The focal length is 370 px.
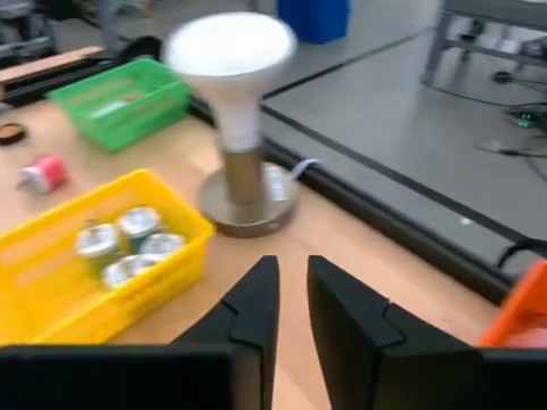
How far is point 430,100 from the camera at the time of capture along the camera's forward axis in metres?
2.348

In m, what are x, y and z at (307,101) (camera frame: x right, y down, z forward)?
(0.212, -0.660, 2.379)

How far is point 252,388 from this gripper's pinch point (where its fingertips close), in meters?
0.063

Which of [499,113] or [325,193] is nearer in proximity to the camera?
[325,193]

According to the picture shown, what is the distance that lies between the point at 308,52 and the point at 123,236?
2.908 metres

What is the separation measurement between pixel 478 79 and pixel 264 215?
275.4cm

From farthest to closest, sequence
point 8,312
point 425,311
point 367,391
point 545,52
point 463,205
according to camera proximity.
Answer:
point 545,52, point 463,205, point 425,311, point 8,312, point 367,391

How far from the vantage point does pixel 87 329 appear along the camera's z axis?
24.1 cm

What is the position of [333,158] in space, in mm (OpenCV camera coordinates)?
(304, -236, 1913)

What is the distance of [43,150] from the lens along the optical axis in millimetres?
461

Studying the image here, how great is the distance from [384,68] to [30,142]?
2.662m

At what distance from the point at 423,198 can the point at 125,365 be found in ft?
5.852

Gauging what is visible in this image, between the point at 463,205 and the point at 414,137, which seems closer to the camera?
the point at 463,205

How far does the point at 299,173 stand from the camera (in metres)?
0.396

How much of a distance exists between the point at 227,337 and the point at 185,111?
1.625 ft

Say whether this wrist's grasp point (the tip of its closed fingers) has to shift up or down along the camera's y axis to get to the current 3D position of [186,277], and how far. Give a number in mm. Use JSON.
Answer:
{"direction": "down", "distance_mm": 39}

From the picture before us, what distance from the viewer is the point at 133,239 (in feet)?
0.999

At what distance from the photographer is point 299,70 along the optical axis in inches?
106.19

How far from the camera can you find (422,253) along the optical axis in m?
0.329

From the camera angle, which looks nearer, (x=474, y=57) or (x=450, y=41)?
(x=450, y=41)

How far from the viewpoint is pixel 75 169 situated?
43.2cm

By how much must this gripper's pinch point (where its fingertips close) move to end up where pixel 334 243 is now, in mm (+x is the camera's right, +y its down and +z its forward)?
(50, 16, 235)

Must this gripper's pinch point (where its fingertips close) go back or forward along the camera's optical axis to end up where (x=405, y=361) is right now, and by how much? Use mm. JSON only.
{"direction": "back", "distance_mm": 58}

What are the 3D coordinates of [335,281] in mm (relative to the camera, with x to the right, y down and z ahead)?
(14, 18, 86)

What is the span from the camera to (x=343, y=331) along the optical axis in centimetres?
7.4

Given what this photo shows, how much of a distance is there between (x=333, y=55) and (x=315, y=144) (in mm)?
1230

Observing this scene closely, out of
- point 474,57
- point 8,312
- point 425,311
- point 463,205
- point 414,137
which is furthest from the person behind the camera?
point 474,57
